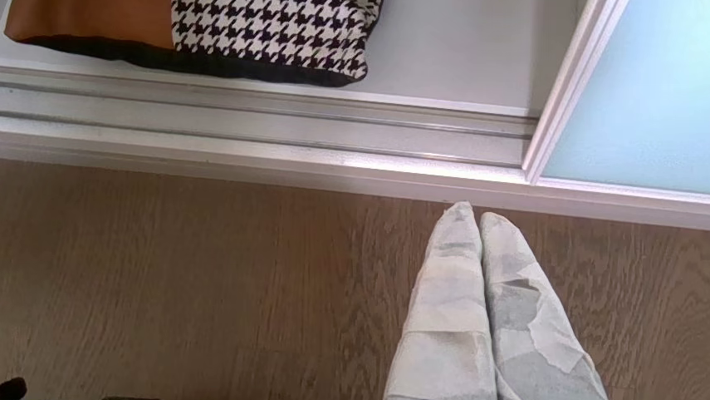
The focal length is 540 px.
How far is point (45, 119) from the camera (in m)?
0.694
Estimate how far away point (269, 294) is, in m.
0.714
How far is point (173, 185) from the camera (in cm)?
74.8
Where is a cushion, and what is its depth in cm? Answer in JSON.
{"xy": [262, 17], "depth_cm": 58.6}
